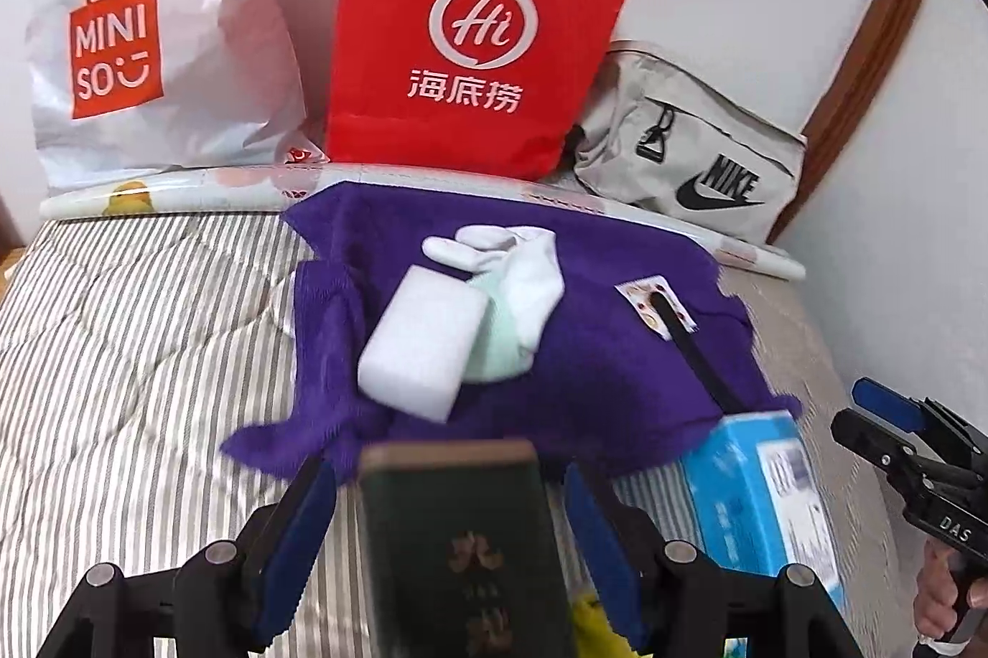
### A list of the two items meant to run from right to left was accidentally written left to right. Which item heads that mistaken list, the white sponge block at (x=415, y=356) or the blue tissue pack?
the white sponge block

### Along the camera's left-right direction, which way would the white sponge block at (x=415, y=356) have to move to get farther from the blue tissue pack: left or right?
left

### Suppose the gripper picks items starting from the bottom of the frame and working up. Which of the blue tissue pack or the white sponge block at (x=415, y=356) does it pick first?
the blue tissue pack

